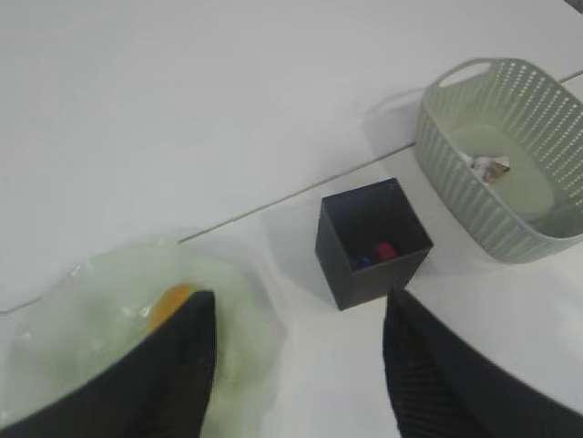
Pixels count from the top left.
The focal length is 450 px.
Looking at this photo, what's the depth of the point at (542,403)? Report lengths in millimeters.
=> 70 millimeters
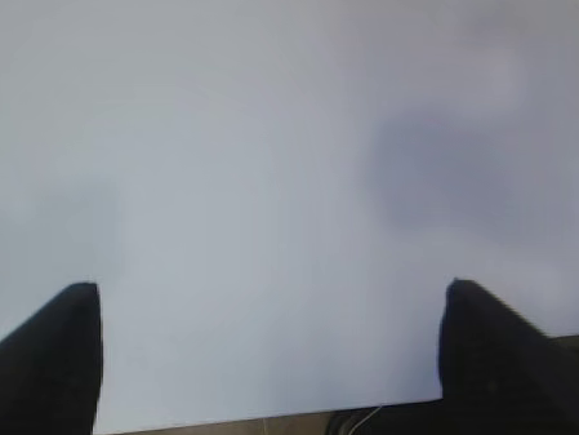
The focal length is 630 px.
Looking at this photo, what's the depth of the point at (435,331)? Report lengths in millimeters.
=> 352 millimeters
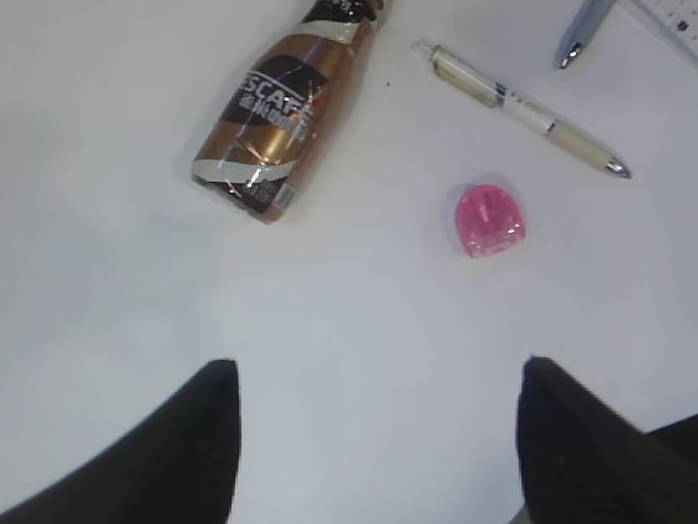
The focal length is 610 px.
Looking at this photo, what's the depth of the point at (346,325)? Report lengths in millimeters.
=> 380 millimeters
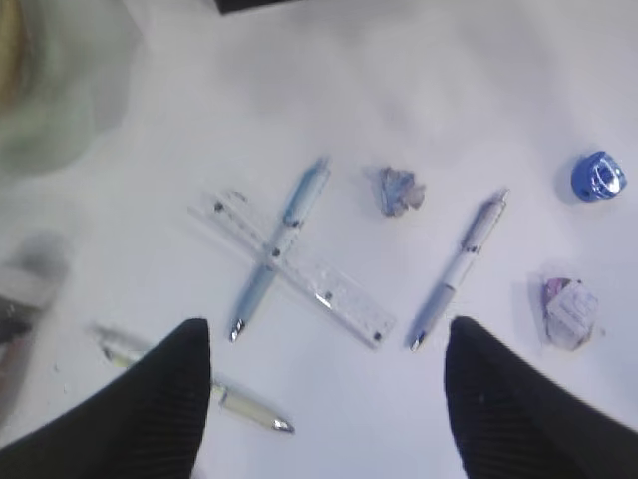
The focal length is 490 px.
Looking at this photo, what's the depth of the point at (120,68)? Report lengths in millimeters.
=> 328 millimeters
